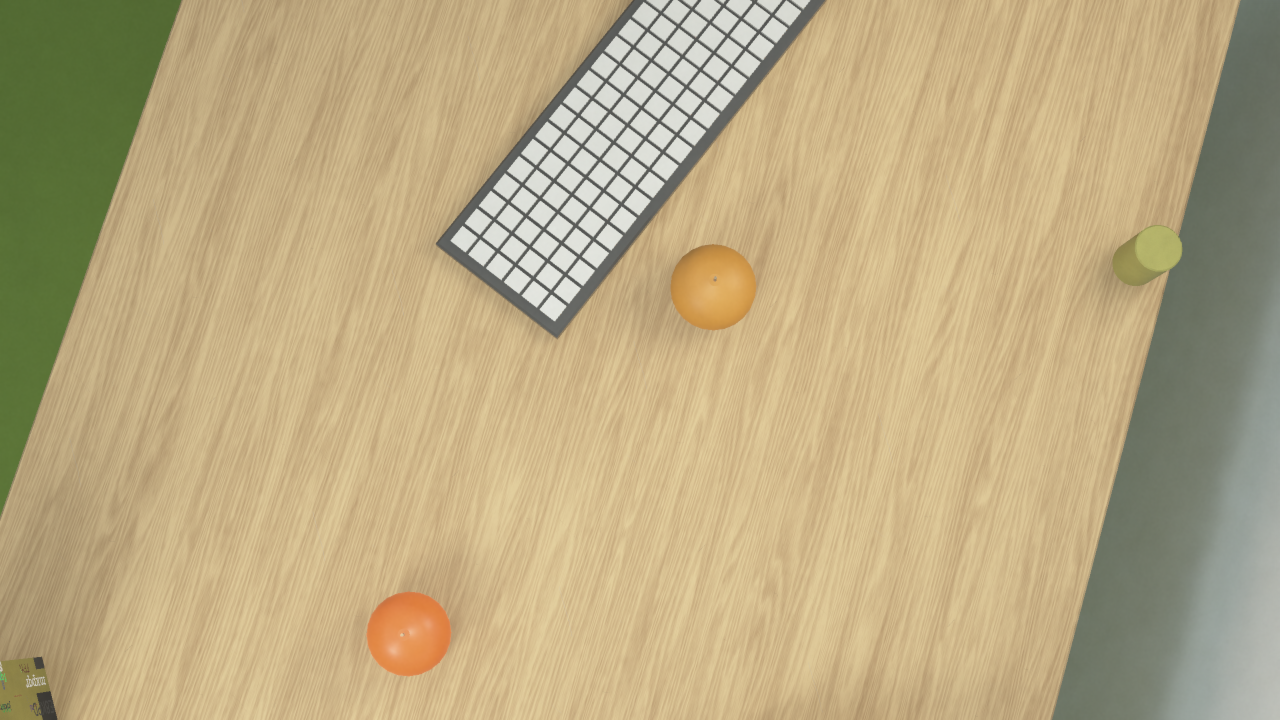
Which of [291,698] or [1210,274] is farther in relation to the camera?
[1210,274]

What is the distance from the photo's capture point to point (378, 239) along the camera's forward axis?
1422 mm

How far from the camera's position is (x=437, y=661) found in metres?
1.34

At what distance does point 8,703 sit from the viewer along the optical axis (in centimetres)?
127.6

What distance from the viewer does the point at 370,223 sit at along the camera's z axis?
1.42m

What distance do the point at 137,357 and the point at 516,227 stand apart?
336mm

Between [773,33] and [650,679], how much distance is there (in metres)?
0.55

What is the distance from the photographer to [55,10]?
2109 millimetres

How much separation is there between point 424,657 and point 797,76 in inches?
22.79

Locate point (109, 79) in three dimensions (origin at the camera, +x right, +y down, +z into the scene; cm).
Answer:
(-66.2, -35.0, 209.7)

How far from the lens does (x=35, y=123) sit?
2089mm

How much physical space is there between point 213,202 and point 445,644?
0.42 meters

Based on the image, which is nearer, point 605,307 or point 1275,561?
point 1275,561

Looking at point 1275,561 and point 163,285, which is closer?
point 1275,561

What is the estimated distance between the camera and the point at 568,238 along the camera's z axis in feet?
4.61

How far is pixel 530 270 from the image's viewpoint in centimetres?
140.1

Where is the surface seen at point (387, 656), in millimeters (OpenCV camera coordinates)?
(-198, 233, 1320)

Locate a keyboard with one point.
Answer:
(616, 147)
